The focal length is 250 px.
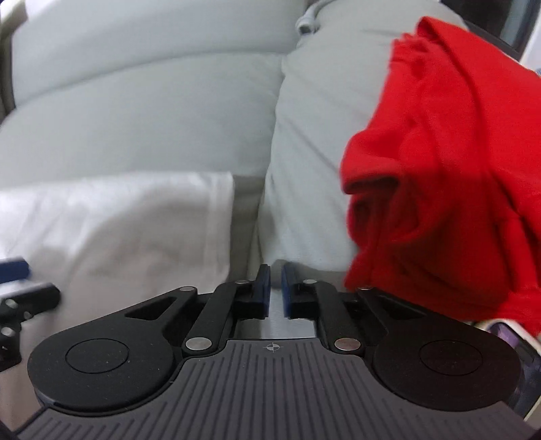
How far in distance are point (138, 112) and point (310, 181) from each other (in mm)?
284

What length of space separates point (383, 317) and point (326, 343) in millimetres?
22

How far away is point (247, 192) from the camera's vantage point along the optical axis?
9.37 inches

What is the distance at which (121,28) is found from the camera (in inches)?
14.86

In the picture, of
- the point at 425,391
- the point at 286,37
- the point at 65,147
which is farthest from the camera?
the point at 286,37

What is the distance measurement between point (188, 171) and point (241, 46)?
13.58 inches

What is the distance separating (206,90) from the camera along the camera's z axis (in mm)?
341

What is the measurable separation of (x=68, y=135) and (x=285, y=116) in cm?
36.8

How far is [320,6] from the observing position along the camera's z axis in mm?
388

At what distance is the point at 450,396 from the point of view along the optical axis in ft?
0.114

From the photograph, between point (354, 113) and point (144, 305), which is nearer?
point (144, 305)

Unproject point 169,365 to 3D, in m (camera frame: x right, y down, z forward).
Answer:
(-0.025, 0.034, 0.048)

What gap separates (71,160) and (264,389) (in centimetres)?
38.9

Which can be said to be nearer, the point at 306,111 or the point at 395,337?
the point at 395,337

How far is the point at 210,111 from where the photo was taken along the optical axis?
31.0cm

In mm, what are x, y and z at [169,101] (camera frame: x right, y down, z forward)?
(-161, -176, 330)

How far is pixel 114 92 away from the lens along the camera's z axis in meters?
0.367

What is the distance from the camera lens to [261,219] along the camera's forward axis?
227 mm

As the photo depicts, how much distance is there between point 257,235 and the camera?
22.0 centimetres

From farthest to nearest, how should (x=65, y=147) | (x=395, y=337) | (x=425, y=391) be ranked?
1. (x=65, y=147)
2. (x=395, y=337)
3. (x=425, y=391)

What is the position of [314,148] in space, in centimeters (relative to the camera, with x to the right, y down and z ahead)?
(4.0, -7.2, 25.4)

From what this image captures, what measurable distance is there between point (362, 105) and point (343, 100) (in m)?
0.030

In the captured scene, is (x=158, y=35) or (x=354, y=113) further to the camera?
(x=158, y=35)
